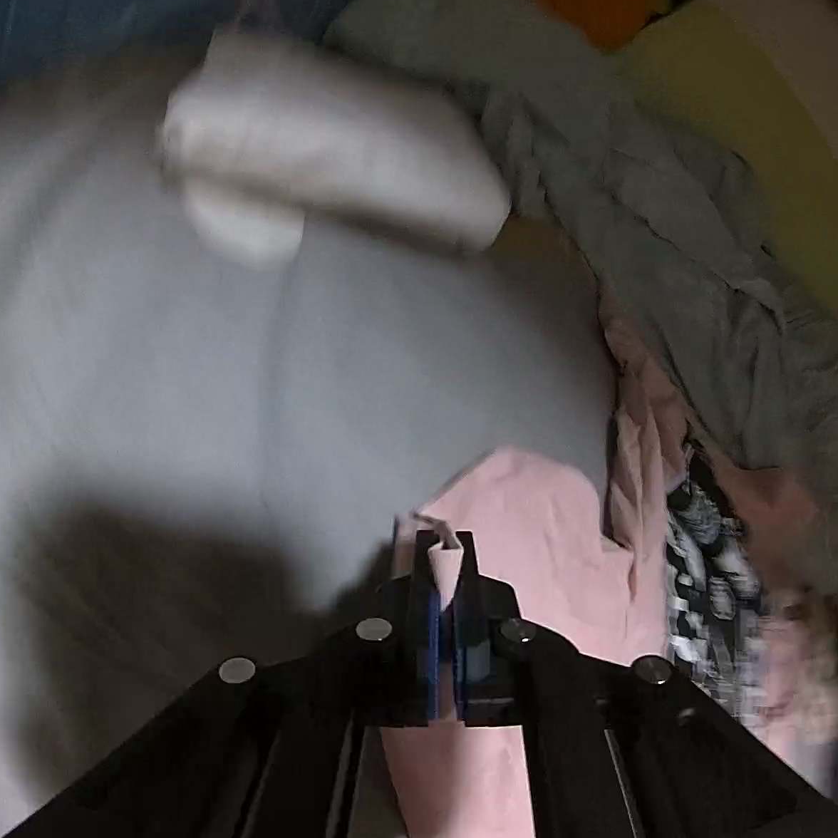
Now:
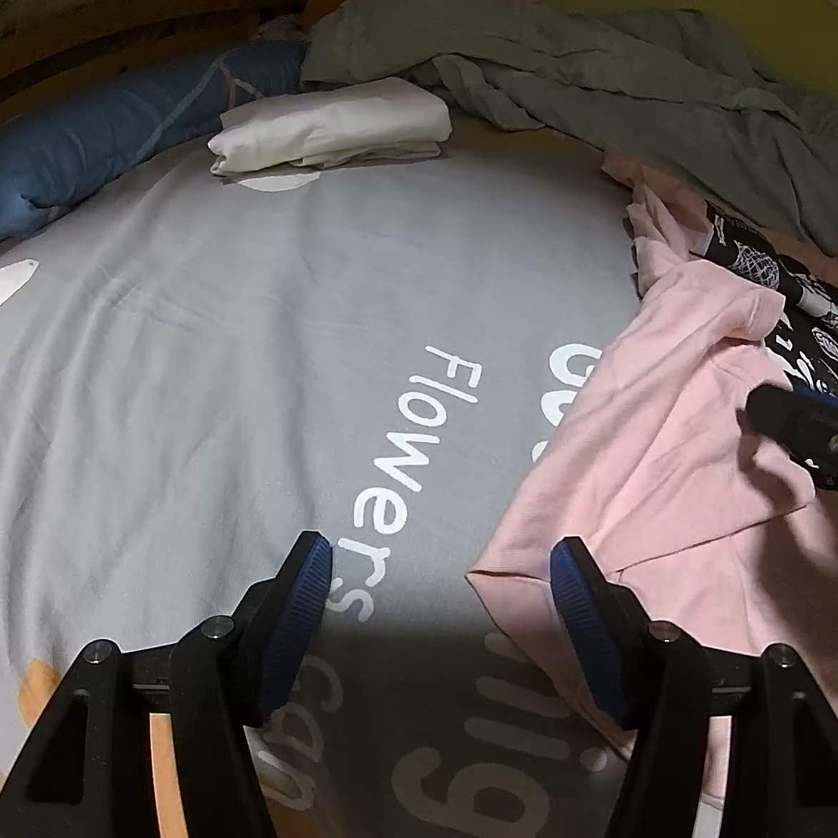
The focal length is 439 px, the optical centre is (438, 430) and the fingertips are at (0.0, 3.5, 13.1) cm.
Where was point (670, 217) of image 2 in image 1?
[659, 457]
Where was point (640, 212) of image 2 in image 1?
[631, 442]
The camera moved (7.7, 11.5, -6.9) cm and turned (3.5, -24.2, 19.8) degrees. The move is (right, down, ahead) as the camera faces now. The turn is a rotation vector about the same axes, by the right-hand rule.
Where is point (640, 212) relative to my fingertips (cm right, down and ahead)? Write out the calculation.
Same point in image 1: (631, 442)
Lens distortion: noticeable, but triangulation still works here
Corrected for the turn = (631, 442) rotated by (-3.5, 24.2, -19.8) degrees = (913, 348)
Disparity in x = 913 − 640 = 273 px
Pixels from centre = 913 − 438 = 475 px
Depth = (focal length × move right − pixels from centre × move ahead) ÷ disparity = (439 × 7.7 − 475 × (-6.9)) ÷ 273 = (3380.3 − (-3277.5)) ÷ 273 = 6657.8 ÷ 273 = 24.4 cm
Right of the camera ≈ 13.5 cm
Down from the camera ≈ -14.5 cm
From the fingertips = (right, down, depth) − fingertips = (13.5, -14.5, 24.4) − (0.0, 3.5, 13.1) = (13.5, -18.0, 11.3) cm
If I closed now, would that point be between the fingertips? no
